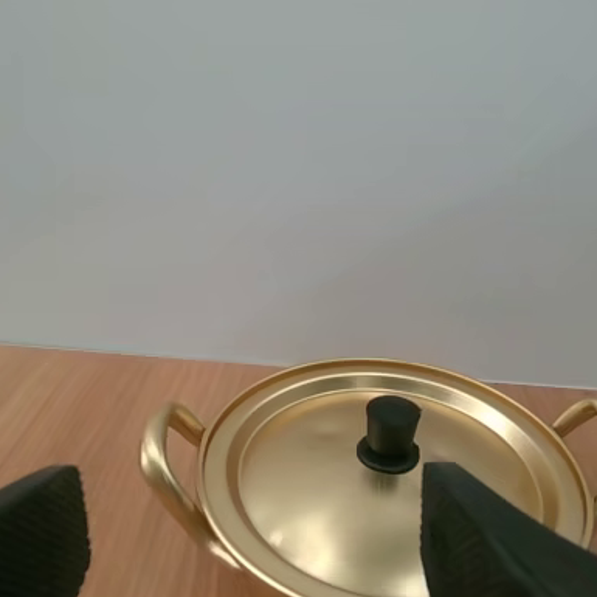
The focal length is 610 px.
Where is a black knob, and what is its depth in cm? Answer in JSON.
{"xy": [388, 450], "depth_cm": 24.7}
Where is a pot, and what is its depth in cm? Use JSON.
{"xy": [309, 481], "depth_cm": 24.5}
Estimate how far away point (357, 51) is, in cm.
34.7
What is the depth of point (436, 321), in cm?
43.3
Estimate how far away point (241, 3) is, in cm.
33.7
